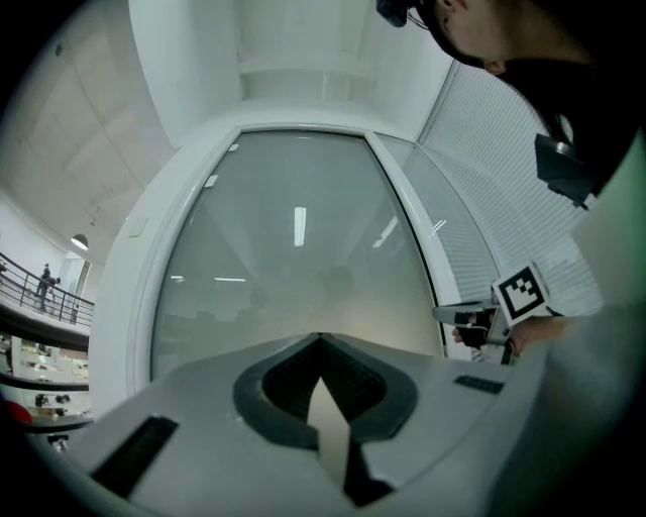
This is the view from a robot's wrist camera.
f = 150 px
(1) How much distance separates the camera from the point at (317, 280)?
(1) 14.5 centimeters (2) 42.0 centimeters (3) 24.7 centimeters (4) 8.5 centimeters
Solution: 2
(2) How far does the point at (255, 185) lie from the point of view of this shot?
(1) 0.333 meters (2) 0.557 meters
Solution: 2
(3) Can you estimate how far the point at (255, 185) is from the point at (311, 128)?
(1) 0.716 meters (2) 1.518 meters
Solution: 1
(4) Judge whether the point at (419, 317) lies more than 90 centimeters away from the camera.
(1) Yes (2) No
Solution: 2
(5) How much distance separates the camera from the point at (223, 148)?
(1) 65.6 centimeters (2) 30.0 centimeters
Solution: 1
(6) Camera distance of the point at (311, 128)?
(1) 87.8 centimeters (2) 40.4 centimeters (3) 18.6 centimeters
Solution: 1
